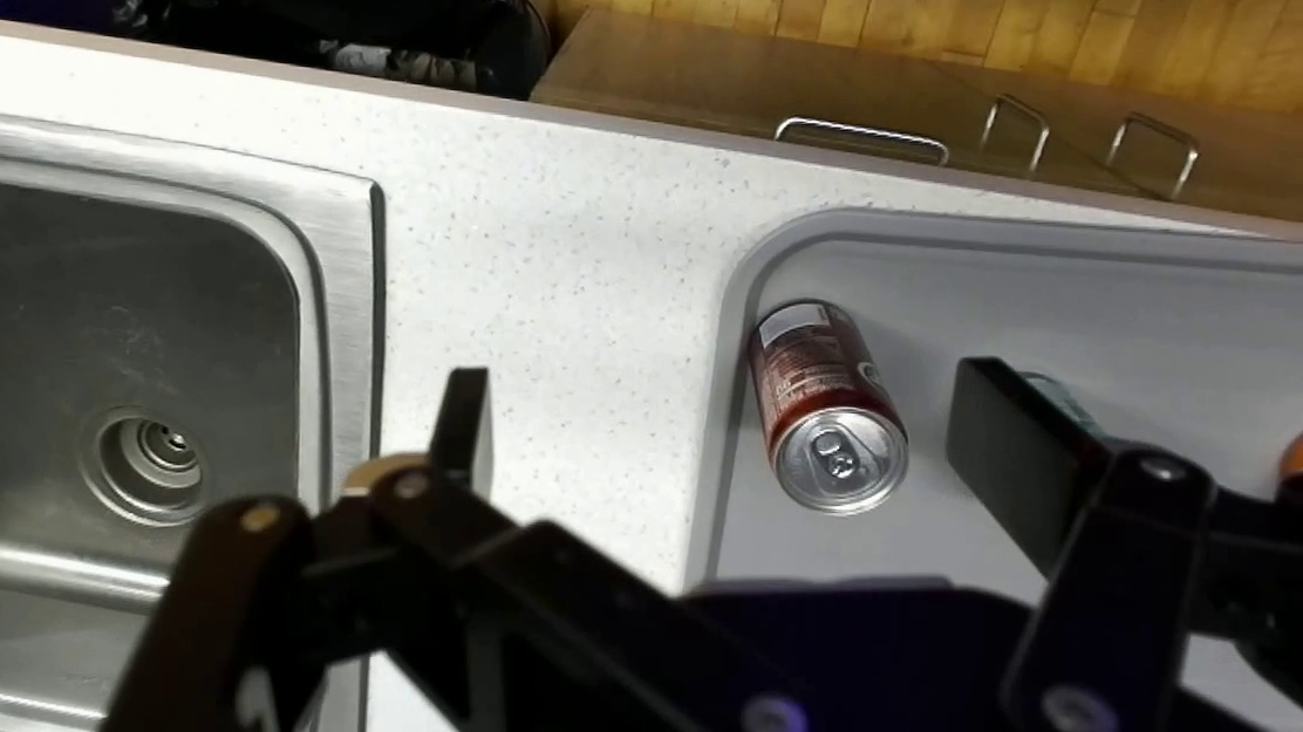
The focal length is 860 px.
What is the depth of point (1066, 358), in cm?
43.7
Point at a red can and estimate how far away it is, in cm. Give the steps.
Location: (831, 423)
Opposite edges: (763, 435), (881, 382)
Apparent size = sqrt((881 - 763)^2 + (435 - 382)^2) = 129 px
Actual size ≈ 5.5 cm
Depth = focal length * actual size / apparent size = 860 * 5.5 / 129 = 36.7 cm
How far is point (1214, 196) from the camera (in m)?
0.62
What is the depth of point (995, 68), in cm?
114.7
